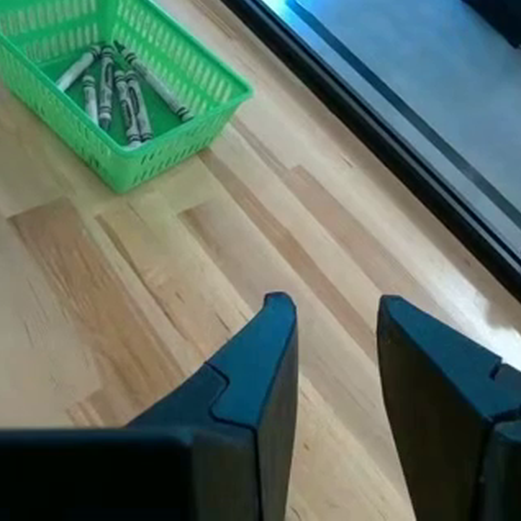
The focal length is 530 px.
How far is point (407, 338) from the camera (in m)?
0.084
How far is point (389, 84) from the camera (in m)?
2.122
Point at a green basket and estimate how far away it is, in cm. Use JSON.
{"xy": [46, 20], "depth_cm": 36.7}
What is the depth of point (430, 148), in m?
1.968
